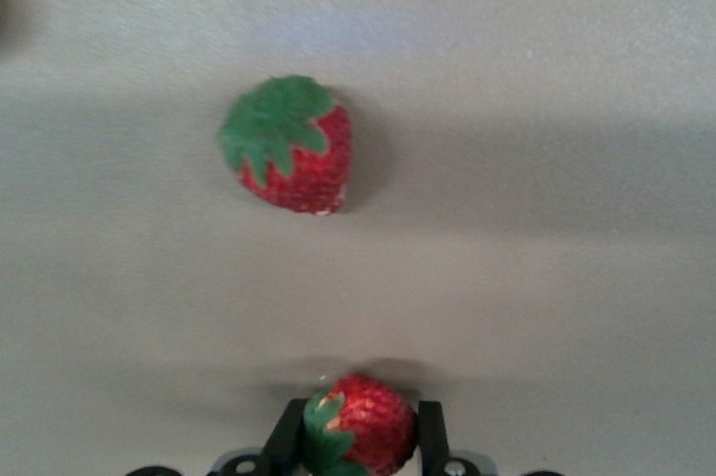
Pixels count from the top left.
Before I do anything, I need to know how wide the strawberry at (284, 139) is. Somewhere near 1.2 in.
